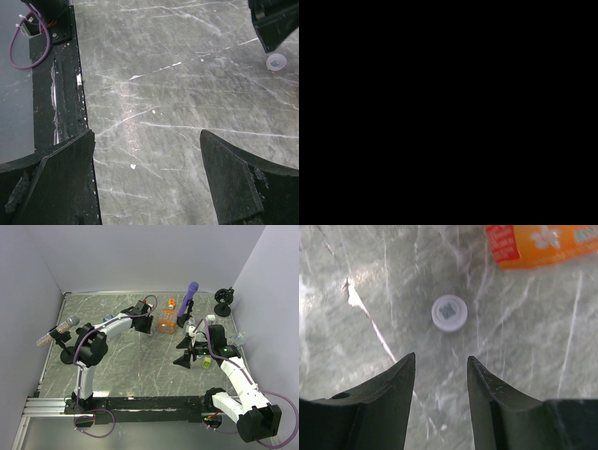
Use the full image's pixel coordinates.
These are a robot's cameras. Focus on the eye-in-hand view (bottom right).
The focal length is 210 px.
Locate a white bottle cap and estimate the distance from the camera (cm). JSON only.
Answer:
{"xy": [449, 312], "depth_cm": 18.7}

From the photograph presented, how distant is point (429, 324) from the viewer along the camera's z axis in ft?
0.61

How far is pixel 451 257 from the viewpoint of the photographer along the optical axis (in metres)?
0.17

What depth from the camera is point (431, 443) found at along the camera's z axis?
233 millimetres

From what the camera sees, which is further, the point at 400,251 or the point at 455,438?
the point at 455,438

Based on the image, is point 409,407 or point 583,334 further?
point 583,334

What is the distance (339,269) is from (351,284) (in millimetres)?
14

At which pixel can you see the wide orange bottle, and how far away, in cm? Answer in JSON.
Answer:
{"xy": [550, 230], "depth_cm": 10.9}

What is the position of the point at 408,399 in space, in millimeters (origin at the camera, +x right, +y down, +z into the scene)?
(-24, 38, 126)

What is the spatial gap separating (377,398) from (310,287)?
13.5 centimetres

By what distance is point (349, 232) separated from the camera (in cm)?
15.3

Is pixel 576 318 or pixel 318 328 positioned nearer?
pixel 318 328

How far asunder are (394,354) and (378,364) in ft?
0.06

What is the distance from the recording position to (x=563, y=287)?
19.9 cm

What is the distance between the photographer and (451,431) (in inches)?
9.16

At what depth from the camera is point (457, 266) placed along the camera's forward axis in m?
0.17

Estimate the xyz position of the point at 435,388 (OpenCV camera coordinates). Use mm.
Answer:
(-13, 52, 210)

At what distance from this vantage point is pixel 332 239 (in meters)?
0.15

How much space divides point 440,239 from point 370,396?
0.452ft
